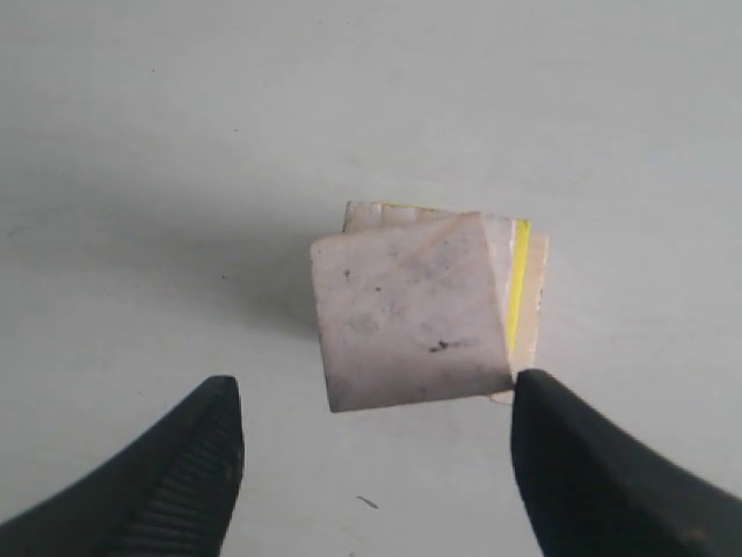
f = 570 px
To line the gripper up with the small pale cube at pixel (408, 312), it needs to move 0.3in right.
Ignoring sideways offset, the small pale cube at pixel (408, 312) is ahead of the fingertips along the approach axis by 0.4in.
In the gripper's camera frame, the direction toward the small pale cube at pixel (408, 312) is up.
